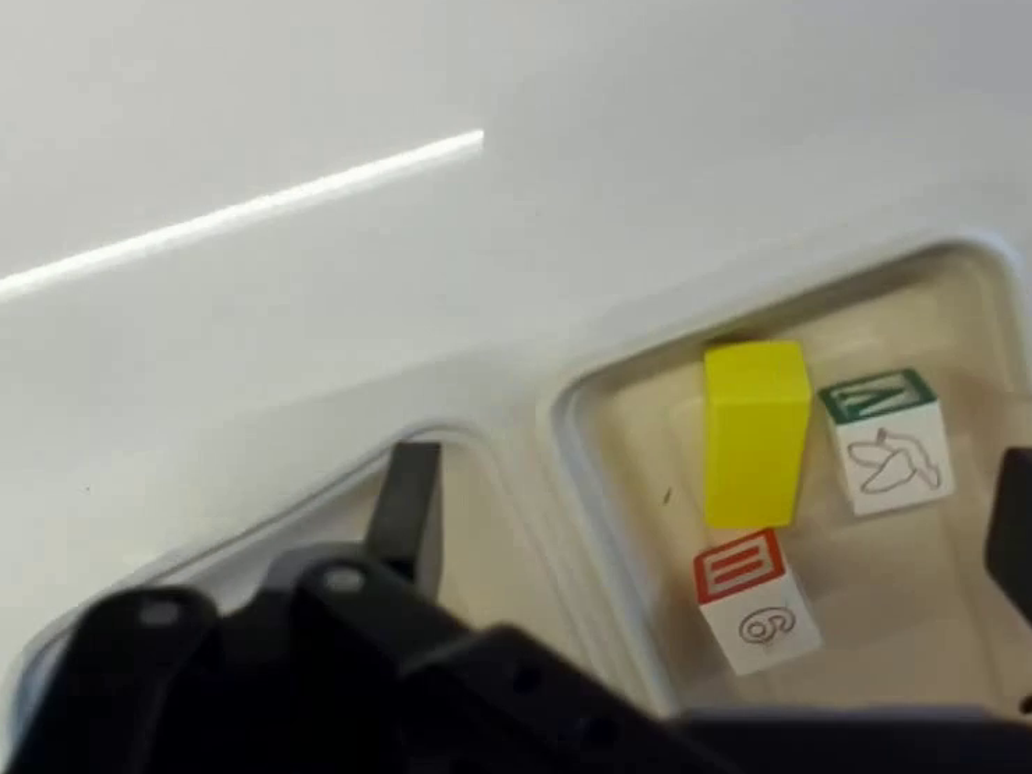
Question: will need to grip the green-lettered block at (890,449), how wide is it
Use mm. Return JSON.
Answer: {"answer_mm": 31}

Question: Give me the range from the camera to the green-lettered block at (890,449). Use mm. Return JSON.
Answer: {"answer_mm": 299}

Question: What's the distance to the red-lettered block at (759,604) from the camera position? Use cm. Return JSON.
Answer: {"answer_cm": 32.4}

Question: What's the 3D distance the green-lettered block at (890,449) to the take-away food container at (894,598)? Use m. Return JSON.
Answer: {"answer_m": 0.083}

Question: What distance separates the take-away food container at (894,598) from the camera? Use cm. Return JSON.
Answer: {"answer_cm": 35.6}

